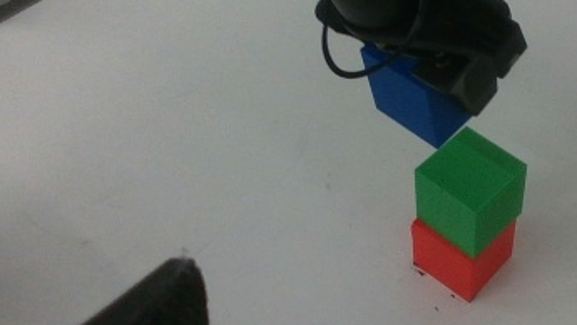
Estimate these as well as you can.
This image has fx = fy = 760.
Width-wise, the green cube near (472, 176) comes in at 7 cm.
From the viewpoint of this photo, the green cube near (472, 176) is 46 cm away.
